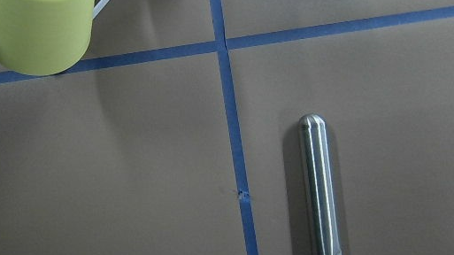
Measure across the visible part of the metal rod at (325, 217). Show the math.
Actual size ≈ 2.0 cm
Edges: (311, 219), (336, 217)
Apparent size = √((336 - 311)² + (219 - 217)²) = 25 px
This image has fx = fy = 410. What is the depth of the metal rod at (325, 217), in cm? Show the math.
Distance = focal length × actual size / apparent size = 410 × 2.0 / 25 = 32.8 cm
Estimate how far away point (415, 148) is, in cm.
36.1
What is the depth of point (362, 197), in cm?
36.1
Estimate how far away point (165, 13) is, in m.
0.361
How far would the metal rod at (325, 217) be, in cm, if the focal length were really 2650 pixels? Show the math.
Distance = focal length × actual size / apparent size = 2650 × 2.0 / 25 = 212.0 cm
